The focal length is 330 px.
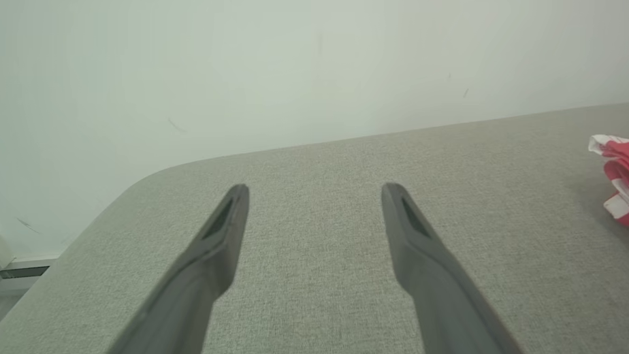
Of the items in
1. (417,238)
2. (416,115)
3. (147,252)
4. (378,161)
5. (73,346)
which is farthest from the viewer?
(416,115)

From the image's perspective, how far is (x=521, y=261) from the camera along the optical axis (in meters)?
0.25

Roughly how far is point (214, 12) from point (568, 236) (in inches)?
24.57

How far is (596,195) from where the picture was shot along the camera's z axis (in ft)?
0.96

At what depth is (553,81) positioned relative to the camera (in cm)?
64.5

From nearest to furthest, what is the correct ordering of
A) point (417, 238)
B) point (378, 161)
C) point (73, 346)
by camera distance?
point (417, 238) < point (73, 346) < point (378, 161)

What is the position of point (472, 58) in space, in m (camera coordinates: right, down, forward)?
(0.300, -0.226, 0.629)

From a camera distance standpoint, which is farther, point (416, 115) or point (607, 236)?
point (416, 115)

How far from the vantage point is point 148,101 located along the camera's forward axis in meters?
0.68

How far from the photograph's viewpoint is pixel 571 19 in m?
0.59

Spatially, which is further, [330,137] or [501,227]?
[330,137]

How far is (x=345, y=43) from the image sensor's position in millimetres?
622

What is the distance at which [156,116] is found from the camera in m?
0.69

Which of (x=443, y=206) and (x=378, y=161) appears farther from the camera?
(x=378, y=161)

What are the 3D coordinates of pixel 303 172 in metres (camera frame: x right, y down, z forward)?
(-0.015, -0.006, 0.422)

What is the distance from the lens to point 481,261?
25.4 centimetres

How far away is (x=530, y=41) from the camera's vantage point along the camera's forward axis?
613mm

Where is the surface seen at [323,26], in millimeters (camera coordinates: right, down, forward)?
(16, -276, 611)

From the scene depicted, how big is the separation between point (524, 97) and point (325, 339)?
66.1 centimetres

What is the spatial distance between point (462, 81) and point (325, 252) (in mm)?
524

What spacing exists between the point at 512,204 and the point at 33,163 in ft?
3.17

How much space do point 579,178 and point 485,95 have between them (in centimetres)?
39.1

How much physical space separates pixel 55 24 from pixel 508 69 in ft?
2.89
